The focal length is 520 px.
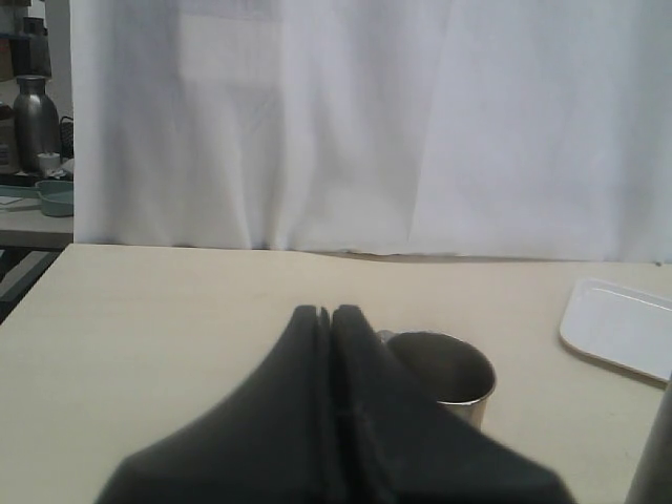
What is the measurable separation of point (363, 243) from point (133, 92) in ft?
1.151

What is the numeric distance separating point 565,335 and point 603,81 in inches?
13.38

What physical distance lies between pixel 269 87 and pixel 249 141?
7.3 centimetres

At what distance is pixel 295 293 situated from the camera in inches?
24.30

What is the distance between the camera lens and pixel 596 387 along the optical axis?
1.618 feet

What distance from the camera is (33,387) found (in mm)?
436

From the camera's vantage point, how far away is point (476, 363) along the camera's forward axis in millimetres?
390

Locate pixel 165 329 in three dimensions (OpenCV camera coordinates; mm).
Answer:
(-172, 103, 528)

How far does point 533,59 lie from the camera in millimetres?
653

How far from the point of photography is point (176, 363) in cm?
47.8

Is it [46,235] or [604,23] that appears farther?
[46,235]

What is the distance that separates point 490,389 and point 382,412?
31.4 cm

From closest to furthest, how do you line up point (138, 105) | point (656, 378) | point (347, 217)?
point (656, 378)
point (138, 105)
point (347, 217)

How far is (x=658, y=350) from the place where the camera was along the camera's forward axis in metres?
0.556

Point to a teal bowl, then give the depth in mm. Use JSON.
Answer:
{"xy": [55, 197], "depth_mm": 846}

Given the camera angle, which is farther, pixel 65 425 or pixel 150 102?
pixel 150 102

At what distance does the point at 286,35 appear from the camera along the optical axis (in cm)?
62.1

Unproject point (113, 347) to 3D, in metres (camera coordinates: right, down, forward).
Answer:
(-0.209, 0.113, 0.496)

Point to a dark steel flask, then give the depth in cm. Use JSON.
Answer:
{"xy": [36, 121], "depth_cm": 99.8}
